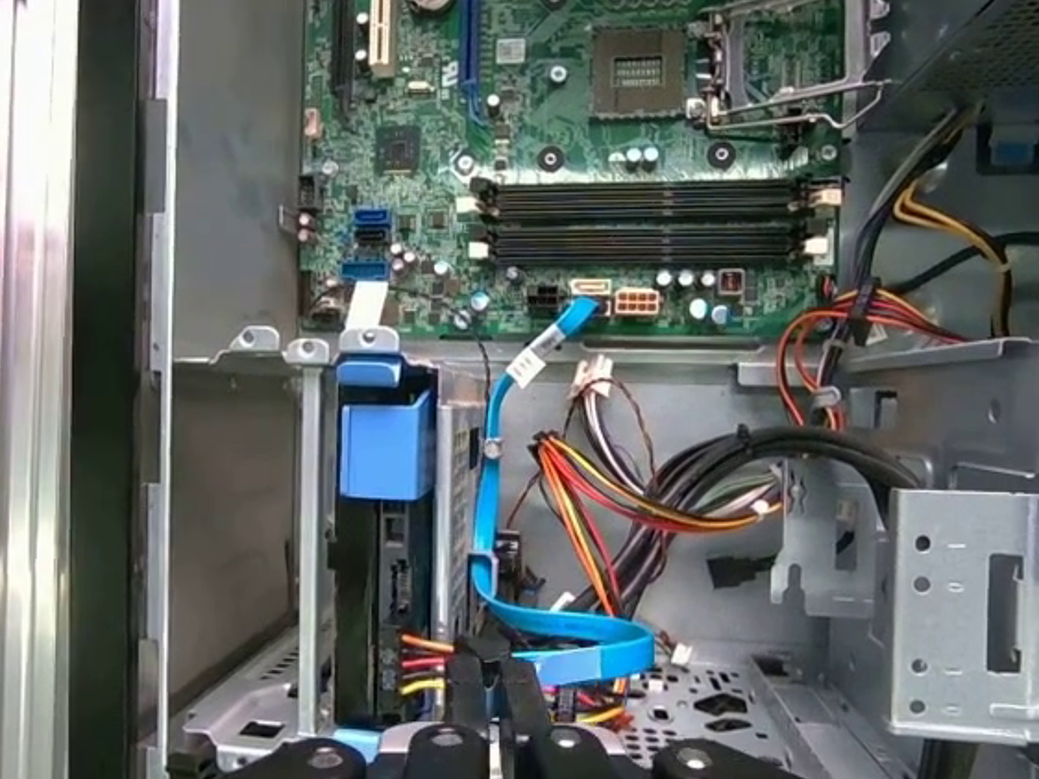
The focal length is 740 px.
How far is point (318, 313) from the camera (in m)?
0.343
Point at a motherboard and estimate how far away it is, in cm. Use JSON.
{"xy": [540, 128], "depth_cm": 33.4}
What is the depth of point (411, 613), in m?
0.210
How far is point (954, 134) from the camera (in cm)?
29.0
